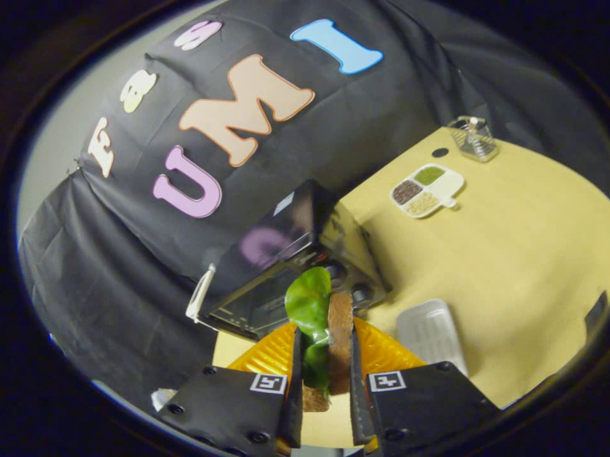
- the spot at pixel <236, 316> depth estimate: 39 cm
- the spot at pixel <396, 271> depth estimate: 34 cm
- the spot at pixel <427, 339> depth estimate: 21 cm
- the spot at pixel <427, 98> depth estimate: 45 cm
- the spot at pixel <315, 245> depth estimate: 22 cm
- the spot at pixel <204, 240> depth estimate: 86 cm
